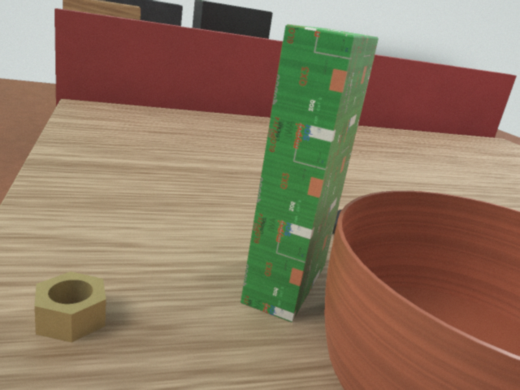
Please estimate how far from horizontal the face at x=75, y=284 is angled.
90°
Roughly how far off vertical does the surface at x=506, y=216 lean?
0°
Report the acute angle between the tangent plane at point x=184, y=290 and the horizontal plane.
0°
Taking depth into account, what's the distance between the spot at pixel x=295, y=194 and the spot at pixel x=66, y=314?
124 mm
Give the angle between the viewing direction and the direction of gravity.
68°
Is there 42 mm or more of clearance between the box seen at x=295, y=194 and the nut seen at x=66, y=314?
Yes
